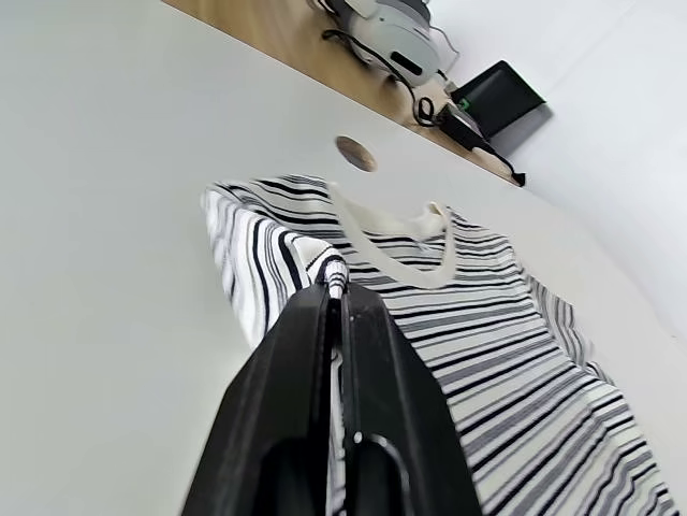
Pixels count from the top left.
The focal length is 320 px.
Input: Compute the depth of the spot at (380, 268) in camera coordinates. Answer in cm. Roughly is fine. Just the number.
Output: 22
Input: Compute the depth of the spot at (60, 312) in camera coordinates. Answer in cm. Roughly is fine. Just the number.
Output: 11
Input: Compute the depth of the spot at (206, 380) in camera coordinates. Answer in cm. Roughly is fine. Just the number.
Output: 13
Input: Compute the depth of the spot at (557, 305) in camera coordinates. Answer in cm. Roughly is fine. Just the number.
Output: 37
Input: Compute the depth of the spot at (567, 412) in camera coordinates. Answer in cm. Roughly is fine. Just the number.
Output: 25
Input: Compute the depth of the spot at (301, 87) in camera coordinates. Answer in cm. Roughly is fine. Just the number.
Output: 33
